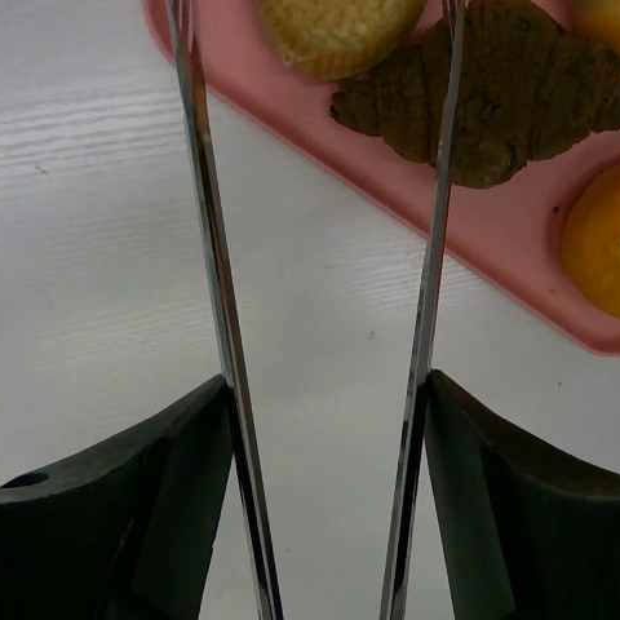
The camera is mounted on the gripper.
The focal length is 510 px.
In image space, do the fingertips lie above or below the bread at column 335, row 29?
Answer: Below.
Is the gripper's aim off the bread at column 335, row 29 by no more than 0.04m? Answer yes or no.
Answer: No.
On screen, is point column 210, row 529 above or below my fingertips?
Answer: Below.
